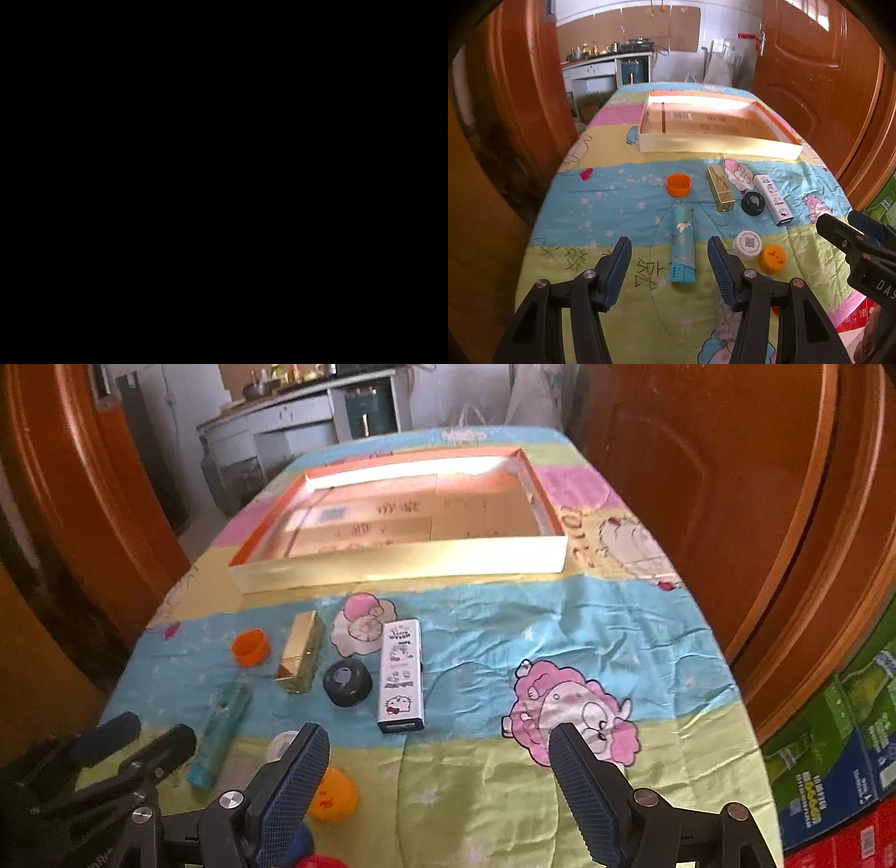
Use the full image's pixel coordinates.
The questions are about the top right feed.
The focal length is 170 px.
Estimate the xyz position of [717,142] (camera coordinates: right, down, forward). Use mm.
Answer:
(70, -80, 244)

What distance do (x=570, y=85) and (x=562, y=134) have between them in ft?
5.651

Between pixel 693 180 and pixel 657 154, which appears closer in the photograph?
pixel 693 180

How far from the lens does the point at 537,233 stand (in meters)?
0.157

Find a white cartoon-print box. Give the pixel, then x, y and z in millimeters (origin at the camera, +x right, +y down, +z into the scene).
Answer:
(774, 199), at (132, 4, 190)

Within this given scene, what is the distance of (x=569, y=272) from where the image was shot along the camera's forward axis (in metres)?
0.135

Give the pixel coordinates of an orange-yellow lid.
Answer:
(772, 258)

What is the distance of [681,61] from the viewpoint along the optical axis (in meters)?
1.570

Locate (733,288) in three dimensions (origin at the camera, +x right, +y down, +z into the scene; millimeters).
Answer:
(30, 44, 69)

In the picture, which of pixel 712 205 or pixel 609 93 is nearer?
pixel 712 205

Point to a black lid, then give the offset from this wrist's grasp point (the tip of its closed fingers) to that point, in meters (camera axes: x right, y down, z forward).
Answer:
(753, 203), offset (0.096, -0.026, 0.053)

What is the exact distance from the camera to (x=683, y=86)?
0.538 metres

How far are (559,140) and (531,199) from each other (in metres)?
0.111

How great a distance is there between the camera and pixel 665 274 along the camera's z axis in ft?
0.474

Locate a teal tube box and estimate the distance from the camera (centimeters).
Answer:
(682, 243), 15.6 centimeters

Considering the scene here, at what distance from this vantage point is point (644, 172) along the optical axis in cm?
22.7

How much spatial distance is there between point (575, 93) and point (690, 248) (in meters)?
2.013

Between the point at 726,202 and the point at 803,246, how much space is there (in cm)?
11.7

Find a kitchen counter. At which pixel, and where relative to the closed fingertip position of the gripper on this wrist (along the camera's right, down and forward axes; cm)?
(607, 64), offset (-59.5, -127.3, 106.3)

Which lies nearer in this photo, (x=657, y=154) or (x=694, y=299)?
(x=694, y=299)

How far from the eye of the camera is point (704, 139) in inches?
9.42

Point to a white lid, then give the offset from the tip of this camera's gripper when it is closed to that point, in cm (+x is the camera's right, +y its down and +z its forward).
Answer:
(747, 244), offset (7.5, 1.3, 2.1)

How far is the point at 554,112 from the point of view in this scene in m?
0.204
